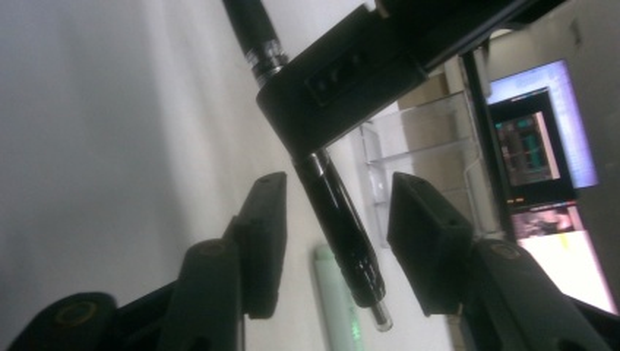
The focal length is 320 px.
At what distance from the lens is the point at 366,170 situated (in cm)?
31.2

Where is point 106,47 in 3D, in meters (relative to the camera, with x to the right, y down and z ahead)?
(-0.070, -0.045, 0.109)

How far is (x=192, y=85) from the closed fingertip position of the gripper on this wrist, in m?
0.083

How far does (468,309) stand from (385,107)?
51mm

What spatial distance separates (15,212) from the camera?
8.0 centimetres

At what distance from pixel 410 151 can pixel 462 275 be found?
0.764 feet

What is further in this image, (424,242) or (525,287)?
(424,242)

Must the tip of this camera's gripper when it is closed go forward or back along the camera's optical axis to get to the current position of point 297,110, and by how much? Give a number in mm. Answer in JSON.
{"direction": "back", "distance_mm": 27}

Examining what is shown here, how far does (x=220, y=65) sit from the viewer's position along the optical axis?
0.521ft

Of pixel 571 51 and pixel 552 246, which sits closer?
pixel 552 246

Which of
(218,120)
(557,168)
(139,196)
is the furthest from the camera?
(557,168)

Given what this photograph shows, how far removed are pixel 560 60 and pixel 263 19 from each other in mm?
4432

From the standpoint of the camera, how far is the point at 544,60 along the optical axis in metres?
3.513

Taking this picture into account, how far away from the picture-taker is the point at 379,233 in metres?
0.308

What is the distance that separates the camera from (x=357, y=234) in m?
0.100

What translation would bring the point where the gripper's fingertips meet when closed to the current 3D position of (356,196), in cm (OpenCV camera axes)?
(3.2, 0.9, 16.6)

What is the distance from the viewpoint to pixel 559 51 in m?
3.407

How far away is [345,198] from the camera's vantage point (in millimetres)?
100

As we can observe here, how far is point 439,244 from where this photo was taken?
71 millimetres

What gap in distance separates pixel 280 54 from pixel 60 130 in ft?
0.224

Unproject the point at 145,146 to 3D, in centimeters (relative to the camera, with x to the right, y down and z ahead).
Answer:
(-5.9, -1.1, 11.5)

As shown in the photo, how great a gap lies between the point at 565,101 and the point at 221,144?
13.776ft

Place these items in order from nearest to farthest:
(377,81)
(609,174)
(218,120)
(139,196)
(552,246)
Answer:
1. (377,81)
2. (139,196)
3. (218,120)
4. (552,246)
5. (609,174)

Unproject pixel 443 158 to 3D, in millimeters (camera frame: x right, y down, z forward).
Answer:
(118, -16, 277)

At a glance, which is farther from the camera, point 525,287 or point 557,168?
point 557,168

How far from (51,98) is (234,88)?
85mm

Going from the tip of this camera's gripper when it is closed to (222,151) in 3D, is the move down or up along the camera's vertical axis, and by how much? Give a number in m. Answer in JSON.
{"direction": "up", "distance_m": 0.020}
